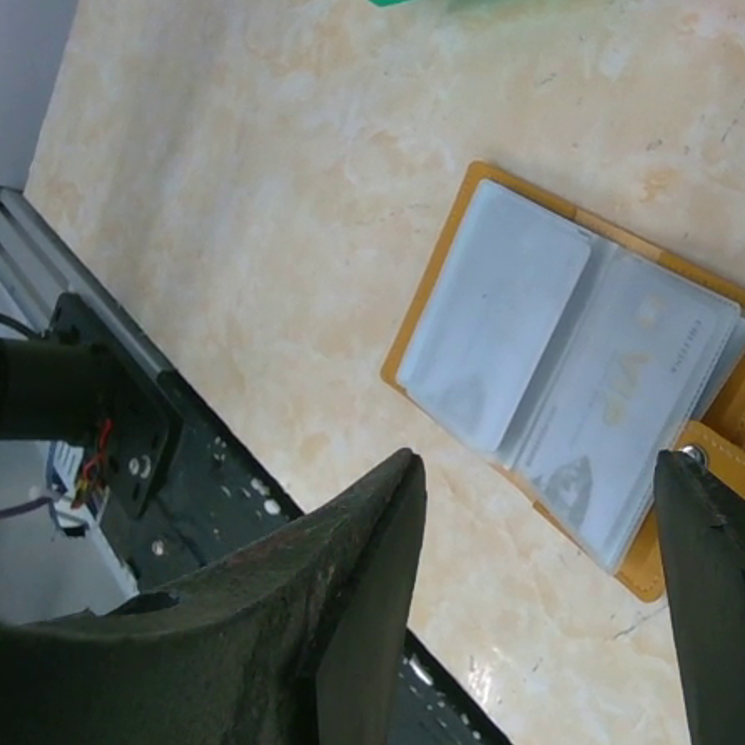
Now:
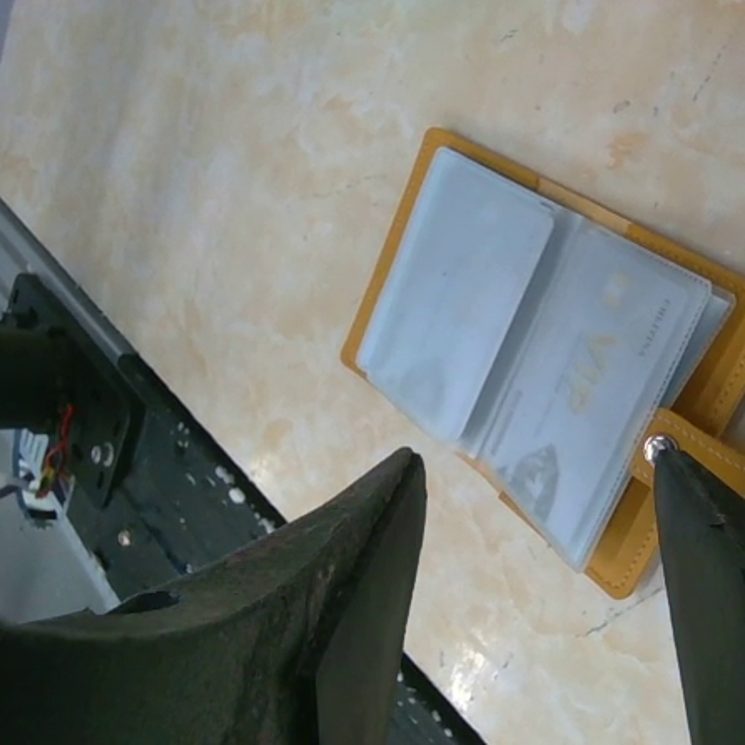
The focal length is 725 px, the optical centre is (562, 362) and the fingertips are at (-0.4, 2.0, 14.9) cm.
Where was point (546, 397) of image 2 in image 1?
[581, 411]
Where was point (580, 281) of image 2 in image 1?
[615, 304]
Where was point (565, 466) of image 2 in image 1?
[598, 476]
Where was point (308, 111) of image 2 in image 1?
[354, 144]
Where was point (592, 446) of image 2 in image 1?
[625, 457]
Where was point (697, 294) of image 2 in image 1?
[726, 316]
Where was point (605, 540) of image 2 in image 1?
[636, 546]
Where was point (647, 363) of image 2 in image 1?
[678, 379]
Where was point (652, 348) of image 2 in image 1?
[683, 365]
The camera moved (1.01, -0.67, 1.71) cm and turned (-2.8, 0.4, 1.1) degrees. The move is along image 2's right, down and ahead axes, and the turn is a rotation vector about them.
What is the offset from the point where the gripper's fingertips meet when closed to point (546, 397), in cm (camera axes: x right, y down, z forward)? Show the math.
In image 1: (581, 411)
Lens distortion: small
With the camera's turn undone = (581, 411) rotated by (2.8, -0.4, -1.1) degrees = (576, 375)
Disparity in x = 576 - 546 = 30 px
Pixels from centre = 576 - 562 = 14 px
Depth = (focal length * move right - pixels from centre * move ahead) / disparity = (725 * 1.01 - 14 * 1.71) / 30 = (732.25 - 23.94) / 30 = 708.31 / 30 = 23.6 cm
Right of the camera = (x - centre x) * depth / focal length = (546 - 562) * 23.6 / 725 = -0.5 cm
Down from the camera = (y - centre y) * depth / focal length = (397 - 362) * 23.6 / 725 = 1.1 cm
From the fingertips = (right, down, depth) - fingertips = (-0.5, 1.1, 23.6) - (-0.4, 2.0, 14.9) = (-0.1, -0.9, 8.7) cm
Would the fingertips close on that exact spot? no
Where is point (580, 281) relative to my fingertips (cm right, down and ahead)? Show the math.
In image 1: (615, 304)
Lens distortion: small
With the camera's turn undone = (615, 304) rotated by (2.8, -0.4, -1.1) degrees = (609, 267)
Disparity in x = 609 - 580 = 29 px
Pixels from centre = 609 - 562 = 47 px
Depth = (focal length * move right - pixels from centre * move ahead) / disparity = (725 * 1.01 - 47 * 1.71) / 29 = (732.25 - 80.37) / 29 = 651.88 / 29 = 22.5 cm
Right of the camera = (x - centre x) * depth / focal length = (580 - 562) * 22.5 / 725 = 0.6 cm
Down from the camera = (y - centre y) * depth / focal length = (281 - 362) * 22.5 / 725 = -2.5 cm
From the fingertips = (right, down, depth) - fingertips = (0.6, -2.5, 22.5) - (-0.4, 2.0, 14.9) = (1.0, -4.5, 7.6) cm
Would the fingertips close on that exact spot? no
